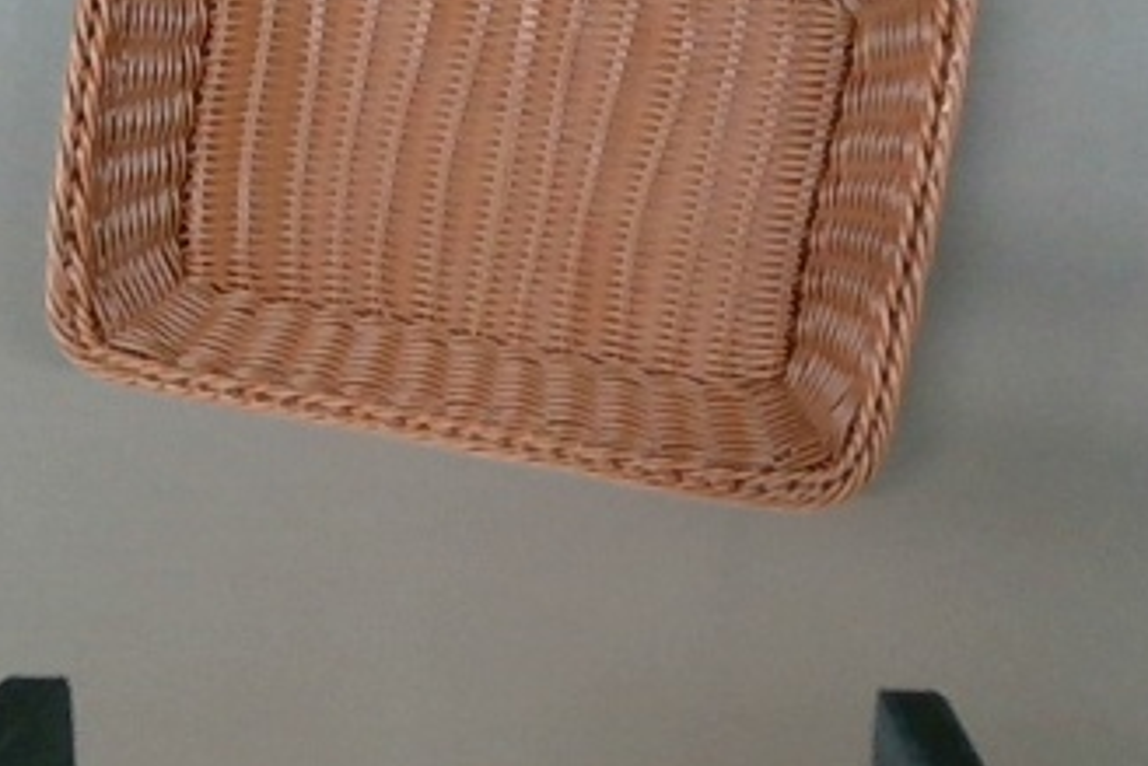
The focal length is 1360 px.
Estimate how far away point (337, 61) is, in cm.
59.0
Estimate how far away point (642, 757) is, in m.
0.625
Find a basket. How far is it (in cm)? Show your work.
Location: (491, 134)
Opposite edges: (72, 58), (936, 220)
Size in pixels = √((936 − 72)² + (220 − 58)²) = 879 px
Physical size ≈ 34.6 cm
Depth = focal length × physical size / size in pixels = 1360 × 34.6 / 879 = 53.5 cm
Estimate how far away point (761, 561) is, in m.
0.612
